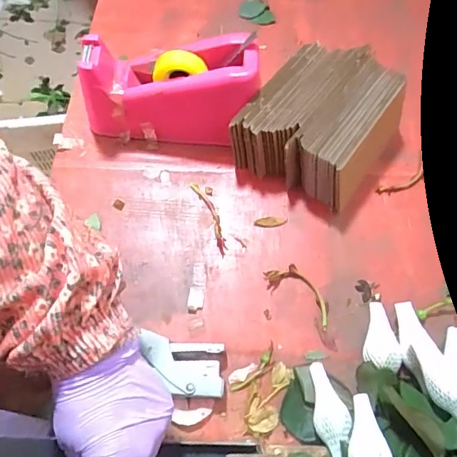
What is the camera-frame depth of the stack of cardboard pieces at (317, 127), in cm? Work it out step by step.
Edge pixels: (368, 45), (276, 176)
Real size parallel to the image plane ≈ 17.9 cm
Size in the image = √((368 − 276)² + (176 − 45)²) = 160 px
Focal length ≈ 440 px
Distance from the camera = focal length × real size / size in the image = 440 × 17.9 / 160 = 49.2 cm
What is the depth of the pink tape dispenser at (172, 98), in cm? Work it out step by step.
Edge pixels: (81, 89), (260, 87)
Real size parallel to the image plane ≈ 20.3 cm
Size in the image = √((260 − 81)² + (89 − 87)²) = 179 px
Distance from the camera = focal length × real size / size in the image = 440 × 20.3 / 179 = 49.9 cm
